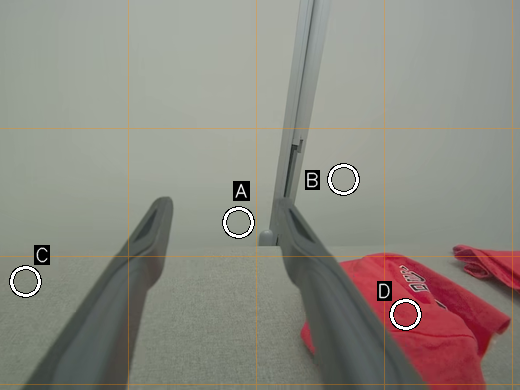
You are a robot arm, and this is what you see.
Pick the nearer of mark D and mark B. Mark D.
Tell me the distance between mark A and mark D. ~54.4 cm.
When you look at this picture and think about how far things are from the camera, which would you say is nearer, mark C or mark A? Mark C.
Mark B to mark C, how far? ~71.5 cm.
